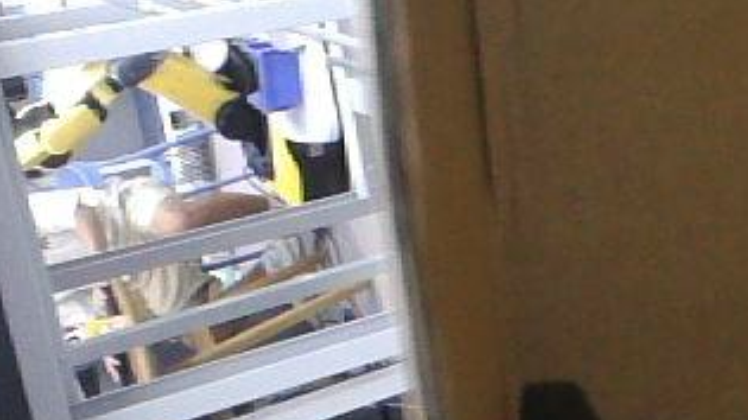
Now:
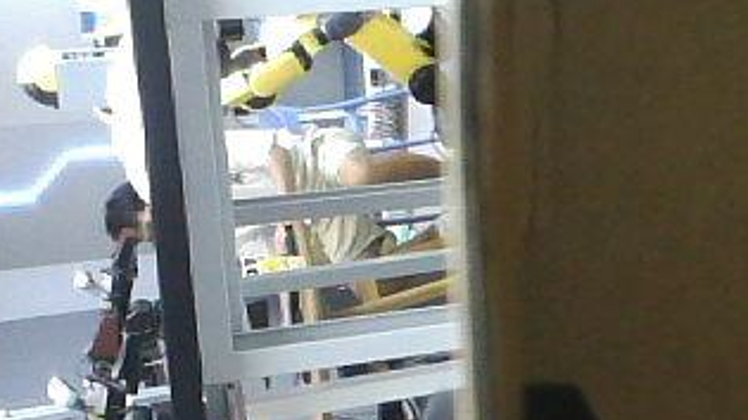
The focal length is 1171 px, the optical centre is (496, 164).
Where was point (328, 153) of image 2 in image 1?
[138, 204]
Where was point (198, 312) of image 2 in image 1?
[27, 387]
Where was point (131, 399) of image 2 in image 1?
out of view
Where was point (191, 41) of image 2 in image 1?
out of view
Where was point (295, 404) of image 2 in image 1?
out of view
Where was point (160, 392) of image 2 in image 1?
out of view
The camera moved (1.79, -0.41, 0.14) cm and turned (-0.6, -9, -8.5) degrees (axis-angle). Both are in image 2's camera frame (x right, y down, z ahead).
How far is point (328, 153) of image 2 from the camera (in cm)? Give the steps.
In image 1: (138, 204)
Lens distortion: small
Corrected for the turn = (138, 204) rotated by (0.6, 9, 8.5) degrees = (330, 152)
Shift in x = 330 - 328 = 2 px, too small to triangulate
Estimated depth ≈ 479.4 cm
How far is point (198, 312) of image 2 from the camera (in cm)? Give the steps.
In image 1: (27, 387)
Lens distortion: small
Corrected for the turn = (27, 387) rotated by (0.6, 9, 8.5) degrees = (204, 309)
Shift in x = 204 - 198 = 6 px, too small to triangulate
Estimated depth ≈ 209.0 cm
